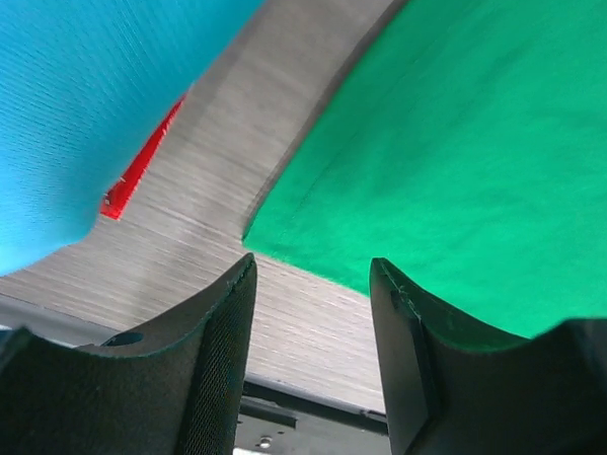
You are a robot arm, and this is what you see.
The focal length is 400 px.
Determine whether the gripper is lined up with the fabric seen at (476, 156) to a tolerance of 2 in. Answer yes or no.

No

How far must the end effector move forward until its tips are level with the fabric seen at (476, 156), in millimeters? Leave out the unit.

35

